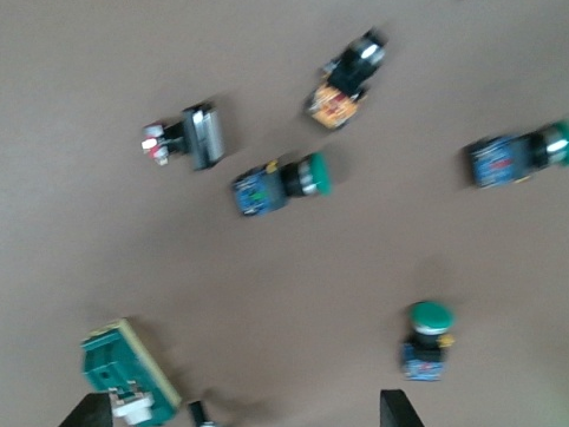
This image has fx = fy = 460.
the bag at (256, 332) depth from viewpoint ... not in frame
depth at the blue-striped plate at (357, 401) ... blue-striped plate not visible
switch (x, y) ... (126, 366)
